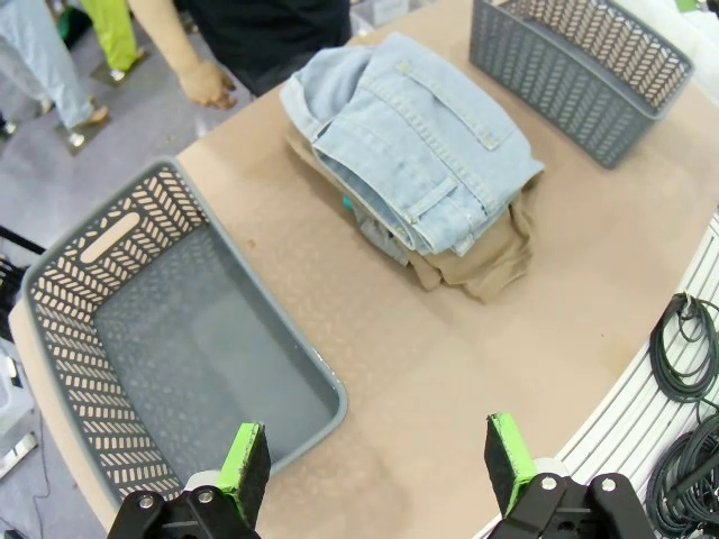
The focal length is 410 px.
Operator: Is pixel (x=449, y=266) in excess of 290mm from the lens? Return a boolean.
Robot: True
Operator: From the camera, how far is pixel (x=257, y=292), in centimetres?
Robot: 44.1cm.
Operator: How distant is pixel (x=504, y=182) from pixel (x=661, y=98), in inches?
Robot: 16.4in.
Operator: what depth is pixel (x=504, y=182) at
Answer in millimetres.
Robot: 360mm.
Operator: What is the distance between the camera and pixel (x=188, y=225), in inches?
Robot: 18.0in.
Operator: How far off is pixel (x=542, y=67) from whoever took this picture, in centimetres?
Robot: 44.5cm.
